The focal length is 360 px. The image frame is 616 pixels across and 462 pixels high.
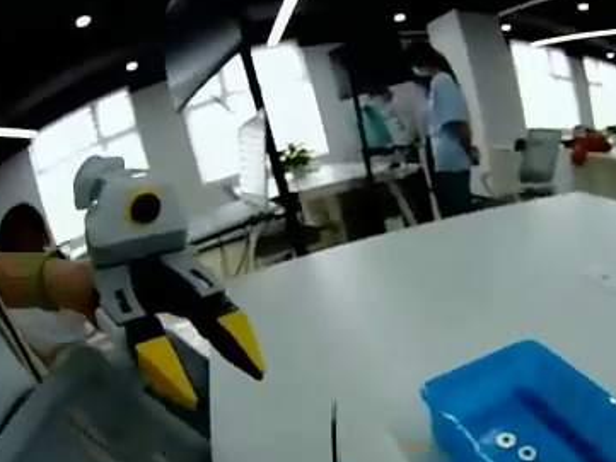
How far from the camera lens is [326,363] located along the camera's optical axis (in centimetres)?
39.3

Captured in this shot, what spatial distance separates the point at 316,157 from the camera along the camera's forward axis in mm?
4439

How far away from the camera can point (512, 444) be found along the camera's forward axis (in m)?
0.210

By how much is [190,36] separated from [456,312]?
90.8 centimetres

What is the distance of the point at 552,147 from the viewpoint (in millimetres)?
1774

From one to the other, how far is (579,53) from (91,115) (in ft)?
22.959

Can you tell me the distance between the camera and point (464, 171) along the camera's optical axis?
1.966 m

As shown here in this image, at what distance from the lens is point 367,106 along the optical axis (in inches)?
74.89

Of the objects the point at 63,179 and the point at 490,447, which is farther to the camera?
the point at 63,179

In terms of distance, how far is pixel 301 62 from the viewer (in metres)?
4.183

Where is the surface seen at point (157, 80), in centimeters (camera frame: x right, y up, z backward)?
(-182.4, 193.7, -392.3)

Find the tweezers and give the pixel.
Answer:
[333,450]

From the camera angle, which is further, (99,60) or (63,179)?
(63,179)

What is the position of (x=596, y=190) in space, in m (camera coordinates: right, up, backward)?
(2.196, 0.473, -2.156)

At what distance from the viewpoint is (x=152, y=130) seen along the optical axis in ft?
13.267

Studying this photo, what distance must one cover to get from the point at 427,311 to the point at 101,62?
167.74 inches

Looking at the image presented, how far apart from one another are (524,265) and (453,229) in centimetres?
25.8

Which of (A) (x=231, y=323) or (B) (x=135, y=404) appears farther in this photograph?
(B) (x=135, y=404)
